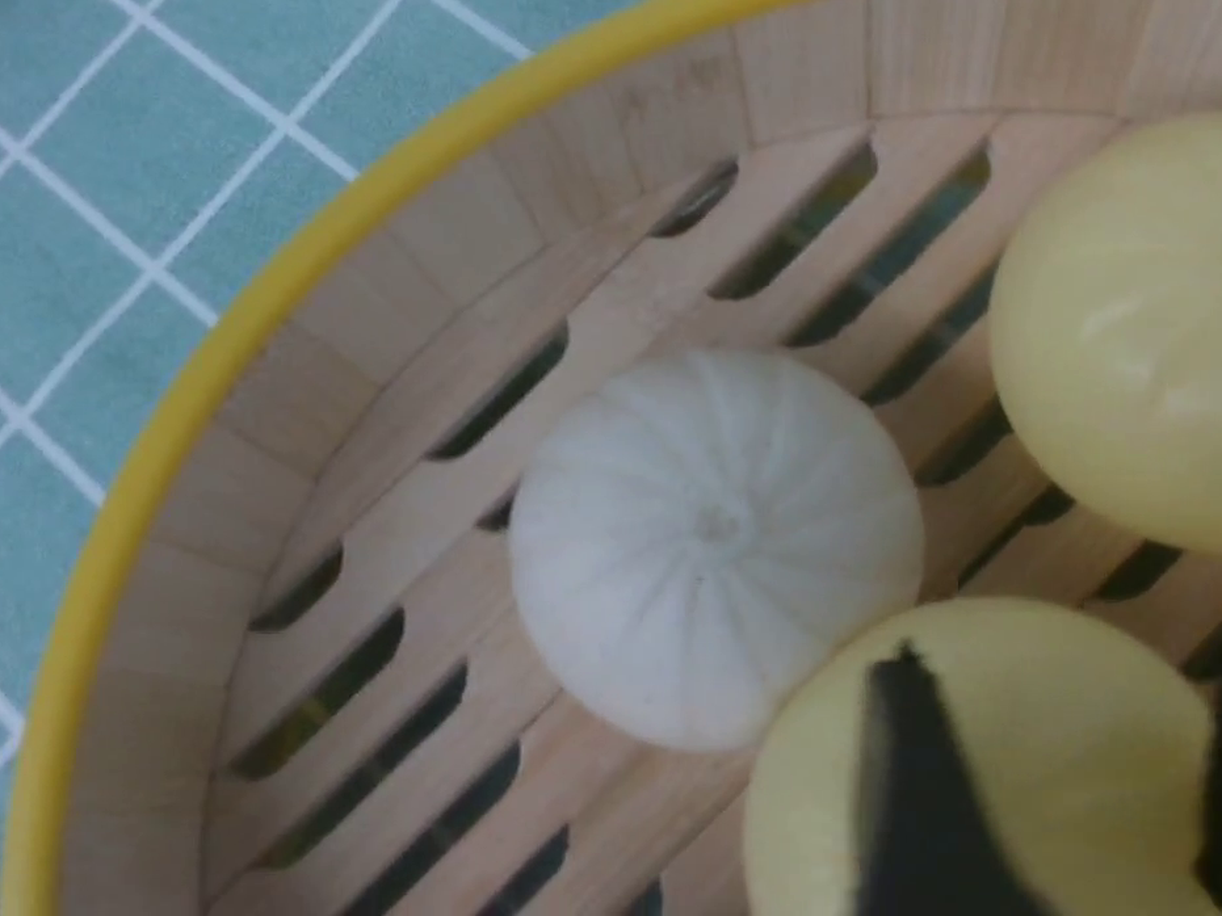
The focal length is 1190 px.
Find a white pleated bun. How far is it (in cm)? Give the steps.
Location: (712, 536)
Edges: (553, 673), (859, 401)
Size in the image = √((859 − 553)² + (673 − 401)²) = 409 px
Actual size ≈ 5.2 cm
Depth = focal length × actual size ÷ size in the image = 1190 × 5.2 ÷ 409 = 15.1 cm
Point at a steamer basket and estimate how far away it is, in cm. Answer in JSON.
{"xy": [135, 470], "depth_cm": 15.3}
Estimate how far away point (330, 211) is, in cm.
15.4
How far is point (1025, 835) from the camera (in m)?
0.11
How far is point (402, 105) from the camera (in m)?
0.23
